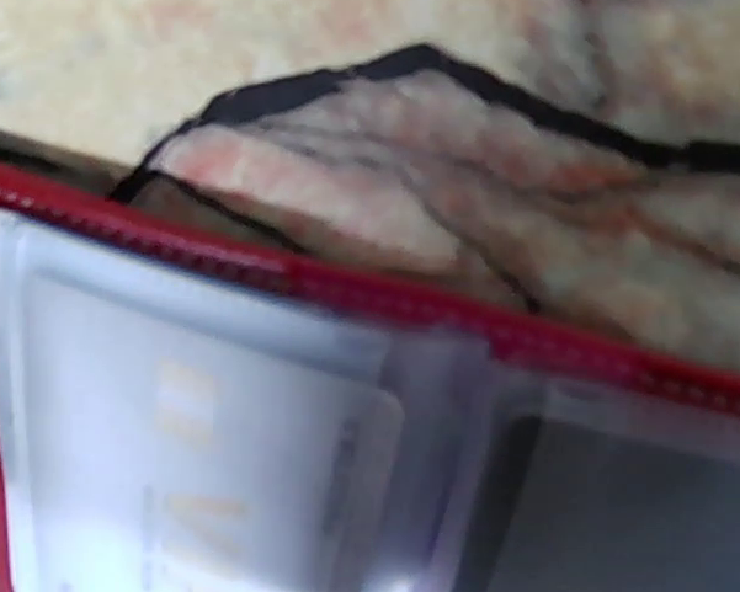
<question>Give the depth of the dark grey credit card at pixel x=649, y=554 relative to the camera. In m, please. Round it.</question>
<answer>0.09 m</answer>
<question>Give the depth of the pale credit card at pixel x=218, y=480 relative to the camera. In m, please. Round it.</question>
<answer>0.11 m</answer>
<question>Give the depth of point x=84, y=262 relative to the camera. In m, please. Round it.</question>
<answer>0.10 m</answer>
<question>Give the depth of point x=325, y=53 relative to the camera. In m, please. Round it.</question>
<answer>0.09 m</answer>
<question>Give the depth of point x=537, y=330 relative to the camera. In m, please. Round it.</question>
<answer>0.09 m</answer>
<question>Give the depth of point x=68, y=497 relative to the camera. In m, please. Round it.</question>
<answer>0.12 m</answer>
